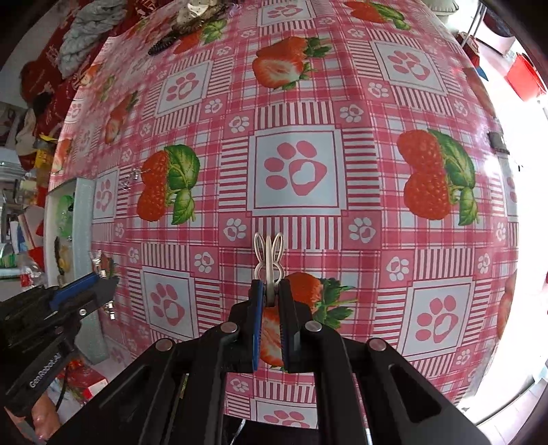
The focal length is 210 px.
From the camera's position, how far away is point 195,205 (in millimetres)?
179

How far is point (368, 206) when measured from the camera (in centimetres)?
14.2

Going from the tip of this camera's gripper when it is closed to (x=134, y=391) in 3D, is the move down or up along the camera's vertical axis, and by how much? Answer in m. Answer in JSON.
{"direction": "down", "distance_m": 0.018}

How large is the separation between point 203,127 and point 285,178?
10.0 centimetres

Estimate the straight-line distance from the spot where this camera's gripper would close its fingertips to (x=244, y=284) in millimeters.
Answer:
42

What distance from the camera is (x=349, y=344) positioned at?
72 mm

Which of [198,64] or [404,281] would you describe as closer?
[404,281]

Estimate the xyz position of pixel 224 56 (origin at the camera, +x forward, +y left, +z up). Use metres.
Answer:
(0.179, 0.052, 0.208)

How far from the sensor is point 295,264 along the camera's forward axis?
0.154m

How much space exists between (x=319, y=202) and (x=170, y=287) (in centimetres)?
15.8

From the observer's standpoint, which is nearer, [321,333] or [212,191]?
[321,333]

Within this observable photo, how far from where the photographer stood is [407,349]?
12.9cm

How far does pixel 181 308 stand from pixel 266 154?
0.161m

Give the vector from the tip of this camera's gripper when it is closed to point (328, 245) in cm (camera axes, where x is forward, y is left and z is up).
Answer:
(2.0, -4.3, 2.7)

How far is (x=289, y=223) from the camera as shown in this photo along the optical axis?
157 mm

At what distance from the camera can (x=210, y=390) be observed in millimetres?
47

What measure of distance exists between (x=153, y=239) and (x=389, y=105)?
0.258 m

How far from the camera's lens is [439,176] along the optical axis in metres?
0.125

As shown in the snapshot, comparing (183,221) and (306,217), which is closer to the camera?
(306,217)

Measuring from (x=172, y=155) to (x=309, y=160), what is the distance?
0.445 ft

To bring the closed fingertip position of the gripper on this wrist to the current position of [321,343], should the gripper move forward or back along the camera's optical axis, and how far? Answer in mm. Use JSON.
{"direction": "back", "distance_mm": 62}

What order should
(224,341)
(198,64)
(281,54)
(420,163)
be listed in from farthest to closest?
(198,64) → (281,54) → (420,163) → (224,341)

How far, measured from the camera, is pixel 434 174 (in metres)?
0.126

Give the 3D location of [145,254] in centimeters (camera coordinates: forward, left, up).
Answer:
(19.7, 13.1, -2.2)

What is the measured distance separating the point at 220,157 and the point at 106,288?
0.140m

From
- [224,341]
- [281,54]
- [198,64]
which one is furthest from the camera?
[198,64]

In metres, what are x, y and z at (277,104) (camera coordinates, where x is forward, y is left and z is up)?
(0.160, -0.008, 0.113)
